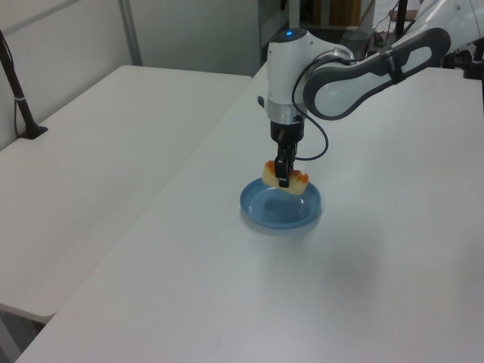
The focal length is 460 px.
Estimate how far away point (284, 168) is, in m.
1.003
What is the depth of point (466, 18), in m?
0.767
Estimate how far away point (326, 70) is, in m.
0.820
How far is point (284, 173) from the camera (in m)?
1.018
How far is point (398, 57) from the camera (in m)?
0.781
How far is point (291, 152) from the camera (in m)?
1.027
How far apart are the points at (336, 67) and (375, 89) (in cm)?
7.9
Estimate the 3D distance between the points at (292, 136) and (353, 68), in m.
0.226
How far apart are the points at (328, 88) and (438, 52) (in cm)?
18.9
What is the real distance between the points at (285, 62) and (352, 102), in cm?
15.4
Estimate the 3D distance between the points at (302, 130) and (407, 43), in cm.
29.5
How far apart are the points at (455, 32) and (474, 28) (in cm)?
3.3
